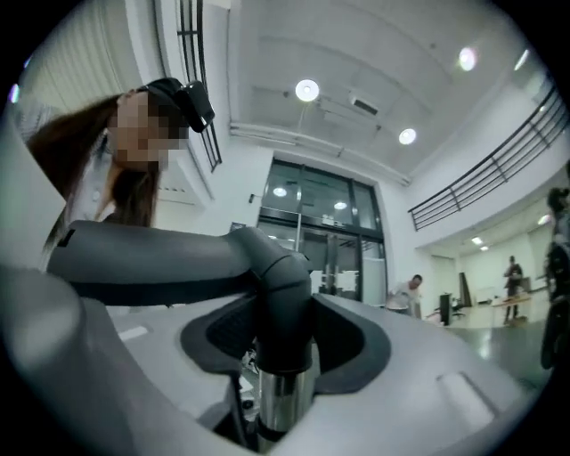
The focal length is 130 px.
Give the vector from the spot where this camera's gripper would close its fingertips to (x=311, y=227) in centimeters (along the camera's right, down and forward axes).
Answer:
(59.6, -5.6, 310.4)

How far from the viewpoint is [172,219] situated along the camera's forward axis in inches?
96.28

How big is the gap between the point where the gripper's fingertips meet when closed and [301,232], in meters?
3.035

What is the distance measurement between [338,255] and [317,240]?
63.9cm

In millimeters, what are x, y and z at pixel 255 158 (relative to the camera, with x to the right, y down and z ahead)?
(-869, -1919, 3441)

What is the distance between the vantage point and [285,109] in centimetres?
315.4

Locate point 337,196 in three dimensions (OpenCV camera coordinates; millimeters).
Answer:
(1541, -959, 3948)

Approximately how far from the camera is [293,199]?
352.3cm

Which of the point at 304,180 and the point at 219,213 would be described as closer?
the point at 219,213

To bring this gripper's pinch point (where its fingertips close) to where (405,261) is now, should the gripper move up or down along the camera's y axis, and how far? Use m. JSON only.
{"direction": "down", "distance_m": 0.913}

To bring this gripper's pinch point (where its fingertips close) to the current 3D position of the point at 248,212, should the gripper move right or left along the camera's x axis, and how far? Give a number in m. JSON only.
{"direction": "left", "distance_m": 0.811}

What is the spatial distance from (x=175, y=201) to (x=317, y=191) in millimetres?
3705

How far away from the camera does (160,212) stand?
96.49 inches

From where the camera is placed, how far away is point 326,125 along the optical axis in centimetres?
345.4

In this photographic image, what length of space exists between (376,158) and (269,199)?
13.741 ft

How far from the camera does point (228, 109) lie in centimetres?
291.9

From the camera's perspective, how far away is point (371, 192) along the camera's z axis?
4.315 meters

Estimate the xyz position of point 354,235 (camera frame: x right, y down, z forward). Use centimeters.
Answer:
(179.0, 21.0, 338.5)

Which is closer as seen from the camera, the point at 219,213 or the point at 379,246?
the point at 219,213

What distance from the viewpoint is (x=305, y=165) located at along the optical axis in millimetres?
4017

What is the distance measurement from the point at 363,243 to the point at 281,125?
430.4 centimetres

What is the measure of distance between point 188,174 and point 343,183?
426.9cm

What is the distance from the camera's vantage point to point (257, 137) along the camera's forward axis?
3.511 m

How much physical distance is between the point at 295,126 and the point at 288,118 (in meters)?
0.337
